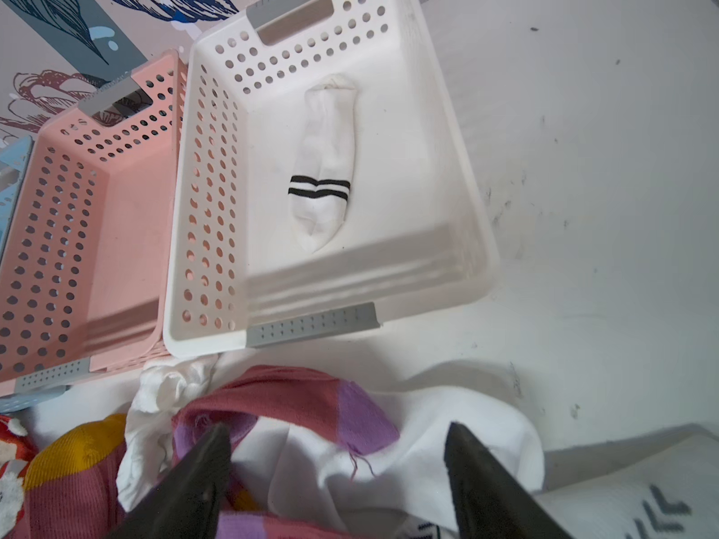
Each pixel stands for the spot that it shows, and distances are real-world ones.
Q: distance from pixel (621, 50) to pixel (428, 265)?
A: roughly 0.225 m
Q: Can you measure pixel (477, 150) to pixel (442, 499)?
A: approx 0.243 m
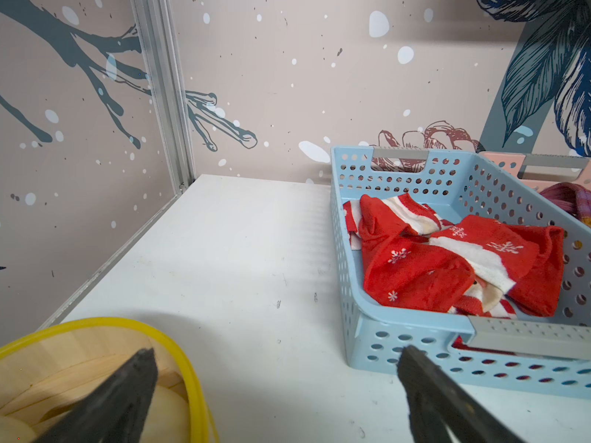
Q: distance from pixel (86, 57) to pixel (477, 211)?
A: roughly 0.542 m
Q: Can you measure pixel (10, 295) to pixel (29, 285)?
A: approx 0.018 m
